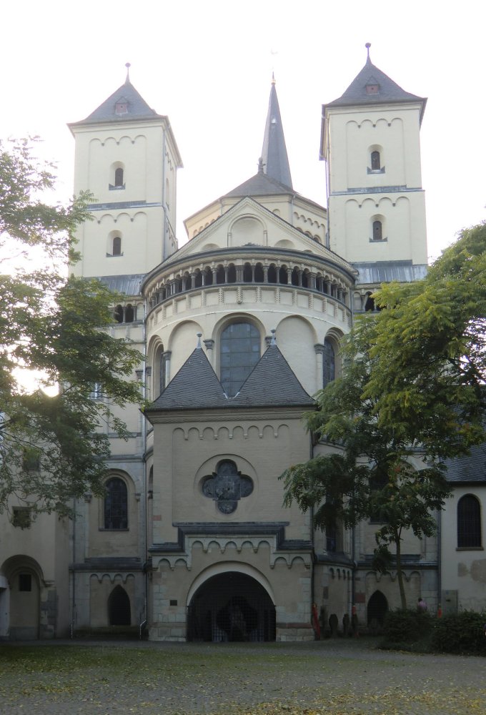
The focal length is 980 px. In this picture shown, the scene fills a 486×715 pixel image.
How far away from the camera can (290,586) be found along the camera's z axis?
32.9 m

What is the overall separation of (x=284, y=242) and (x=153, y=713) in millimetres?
31873

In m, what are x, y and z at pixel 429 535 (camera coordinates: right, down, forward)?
(6.09, 5.78, 31.88)

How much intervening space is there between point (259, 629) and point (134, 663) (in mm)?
11266

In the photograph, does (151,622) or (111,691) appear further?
(151,622)

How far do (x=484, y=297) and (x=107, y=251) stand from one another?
28.7 metres

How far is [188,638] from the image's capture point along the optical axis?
108 feet

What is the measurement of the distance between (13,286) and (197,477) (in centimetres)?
1267

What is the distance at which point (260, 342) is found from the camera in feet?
136

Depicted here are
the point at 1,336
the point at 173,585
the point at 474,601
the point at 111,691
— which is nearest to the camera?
the point at 111,691

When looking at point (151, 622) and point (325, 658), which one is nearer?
point (325, 658)

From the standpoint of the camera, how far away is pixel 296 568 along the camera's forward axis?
33.1 m

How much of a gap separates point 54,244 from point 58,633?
1987 cm

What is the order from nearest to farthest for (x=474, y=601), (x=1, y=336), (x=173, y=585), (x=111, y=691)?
(x=111, y=691), (x=1, y=336), (x=173, y=585), (x=474, y=601)

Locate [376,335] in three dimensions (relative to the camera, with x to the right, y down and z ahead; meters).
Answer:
(4.04, -0.66, 29.66)

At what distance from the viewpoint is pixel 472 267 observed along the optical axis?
25.3 meters

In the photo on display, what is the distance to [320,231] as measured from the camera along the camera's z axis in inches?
2174

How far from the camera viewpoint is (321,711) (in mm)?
15789

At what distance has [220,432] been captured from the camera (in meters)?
35.4

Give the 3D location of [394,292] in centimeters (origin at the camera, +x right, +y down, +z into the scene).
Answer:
(406, -175, 2617)

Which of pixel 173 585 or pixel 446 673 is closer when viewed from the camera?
pixel 446 673

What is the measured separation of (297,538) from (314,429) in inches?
157

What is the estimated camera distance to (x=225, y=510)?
34656mm
